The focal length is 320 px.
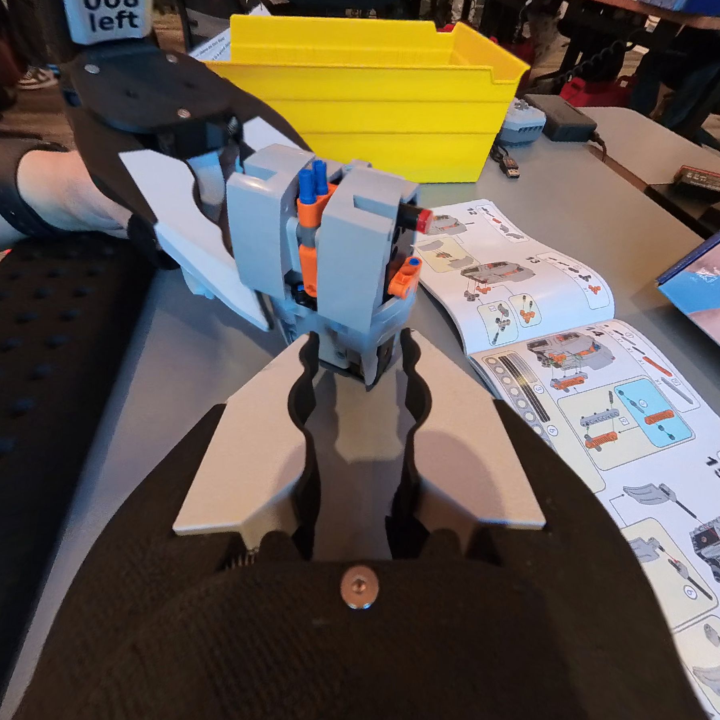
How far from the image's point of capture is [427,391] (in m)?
0.097

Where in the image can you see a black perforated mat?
(41,351)

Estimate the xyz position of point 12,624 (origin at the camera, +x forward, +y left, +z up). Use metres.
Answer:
(0.124, 0.131, -0.100)

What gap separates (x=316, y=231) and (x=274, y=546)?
96 mm

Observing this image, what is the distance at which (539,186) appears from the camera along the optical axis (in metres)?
0.367

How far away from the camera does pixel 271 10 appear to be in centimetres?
126.8

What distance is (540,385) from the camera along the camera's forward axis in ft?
0.635

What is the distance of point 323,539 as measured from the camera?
0.148 metres

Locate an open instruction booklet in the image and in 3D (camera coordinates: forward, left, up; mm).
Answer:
(563, 372), at (199, -128, -8)

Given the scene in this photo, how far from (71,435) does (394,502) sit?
0.164m

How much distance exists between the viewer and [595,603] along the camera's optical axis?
51 mm

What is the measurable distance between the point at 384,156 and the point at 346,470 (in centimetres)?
31.4

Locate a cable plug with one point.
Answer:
(509, 168)

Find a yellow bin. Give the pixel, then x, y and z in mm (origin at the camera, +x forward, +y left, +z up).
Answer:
(376, 101), at (290, -15, 231)

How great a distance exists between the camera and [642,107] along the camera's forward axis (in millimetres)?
2068

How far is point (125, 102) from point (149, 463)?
0.176 meters

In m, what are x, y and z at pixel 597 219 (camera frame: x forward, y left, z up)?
(0.327, -0.243, 0.143)

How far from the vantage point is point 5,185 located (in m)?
0.215

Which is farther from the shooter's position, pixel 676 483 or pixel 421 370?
pixel 676 483

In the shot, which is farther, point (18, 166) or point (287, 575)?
point (18, 166)

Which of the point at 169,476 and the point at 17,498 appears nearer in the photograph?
the point at 169,476
